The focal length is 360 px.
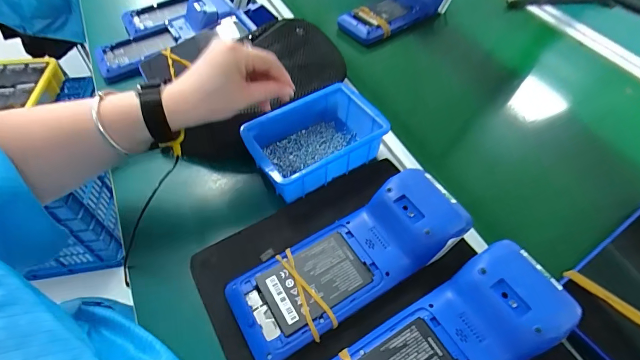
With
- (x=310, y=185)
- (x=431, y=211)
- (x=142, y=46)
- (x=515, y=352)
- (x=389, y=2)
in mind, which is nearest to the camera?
(x=515, y=352)

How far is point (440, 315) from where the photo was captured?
0.991 ft

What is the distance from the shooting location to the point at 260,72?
348 millimetres

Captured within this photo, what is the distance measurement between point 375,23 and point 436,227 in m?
0.42

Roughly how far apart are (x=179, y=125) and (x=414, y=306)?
10.56 inches

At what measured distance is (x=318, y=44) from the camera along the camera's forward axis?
0.50 meters

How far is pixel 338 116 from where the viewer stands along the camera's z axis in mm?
472

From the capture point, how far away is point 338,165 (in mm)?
394

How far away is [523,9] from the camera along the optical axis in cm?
69.0

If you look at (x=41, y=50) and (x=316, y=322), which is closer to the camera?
(x=316, y=322)

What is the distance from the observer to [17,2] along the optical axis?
864mm

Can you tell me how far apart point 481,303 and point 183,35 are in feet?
1.74

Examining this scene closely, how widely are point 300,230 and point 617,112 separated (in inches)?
29.41

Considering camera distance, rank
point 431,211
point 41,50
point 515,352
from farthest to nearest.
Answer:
point 41,50, point 431,211, point 515,352

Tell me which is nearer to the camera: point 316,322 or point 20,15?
point 316,322

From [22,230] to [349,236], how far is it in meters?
0.26

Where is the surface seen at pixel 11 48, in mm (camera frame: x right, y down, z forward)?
(-1365, -581, 1574)

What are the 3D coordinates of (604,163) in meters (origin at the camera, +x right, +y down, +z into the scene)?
(0.617, -0.037, 0.787)

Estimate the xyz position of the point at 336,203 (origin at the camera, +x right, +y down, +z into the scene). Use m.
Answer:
(0.019, 0.026, 0.400)

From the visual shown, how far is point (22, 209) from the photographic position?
258 mm

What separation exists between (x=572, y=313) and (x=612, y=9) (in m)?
0.67

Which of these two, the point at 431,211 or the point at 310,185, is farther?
the point at 310,185

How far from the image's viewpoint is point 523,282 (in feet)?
0.95
